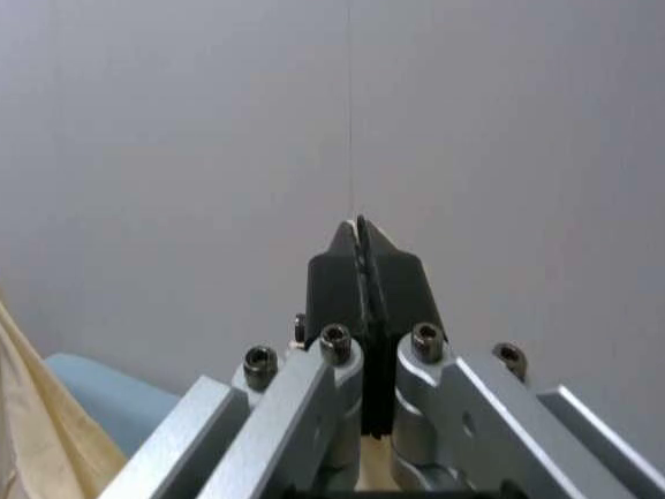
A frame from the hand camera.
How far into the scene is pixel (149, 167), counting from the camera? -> about 1141mm
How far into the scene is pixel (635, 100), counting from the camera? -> about 560mm
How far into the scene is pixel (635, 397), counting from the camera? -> about 588mm
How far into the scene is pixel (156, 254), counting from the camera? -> about 1165mm
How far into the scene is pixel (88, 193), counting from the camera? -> about 1302mm
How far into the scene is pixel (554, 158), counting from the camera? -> about 617mm
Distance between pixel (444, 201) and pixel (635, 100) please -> about 296mm
